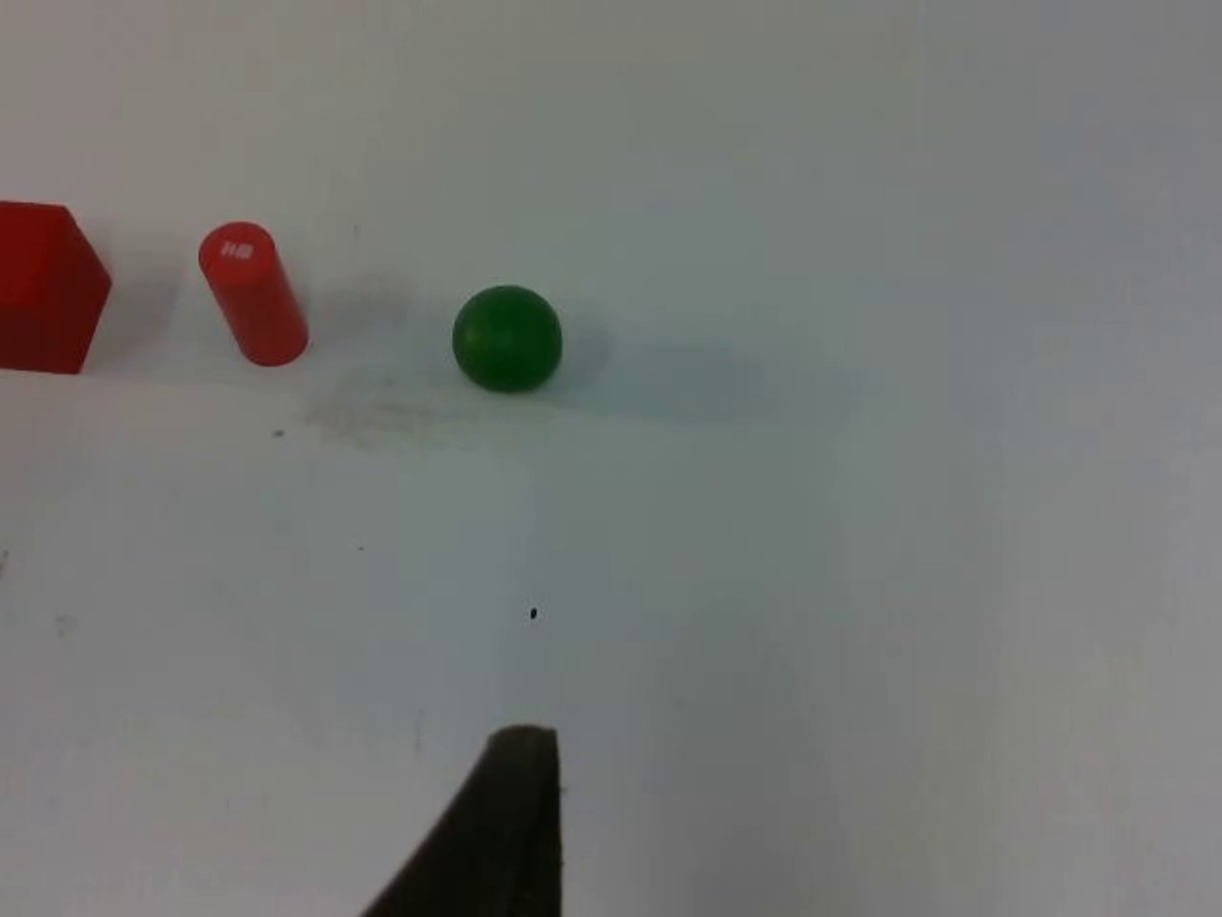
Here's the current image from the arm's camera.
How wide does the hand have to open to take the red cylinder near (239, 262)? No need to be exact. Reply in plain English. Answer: The red cylinder near (239, 262) is approximately 0.03 meters in width.
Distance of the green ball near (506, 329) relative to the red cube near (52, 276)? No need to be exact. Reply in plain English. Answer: The real-world distance between the red cube near (52, 276) and the green ball near (506, 329) is approximately 0.18 meters.
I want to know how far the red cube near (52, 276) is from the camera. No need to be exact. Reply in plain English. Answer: The red cube near (52, 276) lies at roughly 0.45 meters from the camera.
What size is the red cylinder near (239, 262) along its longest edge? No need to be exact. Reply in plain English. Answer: The physical length of the red cylinder near (239, 262) comes to roughly 0.06 meters.
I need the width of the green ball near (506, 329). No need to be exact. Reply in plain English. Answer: A grasp on the green ball near (506, 329) requires a jaw opening of about 0.04 meters.
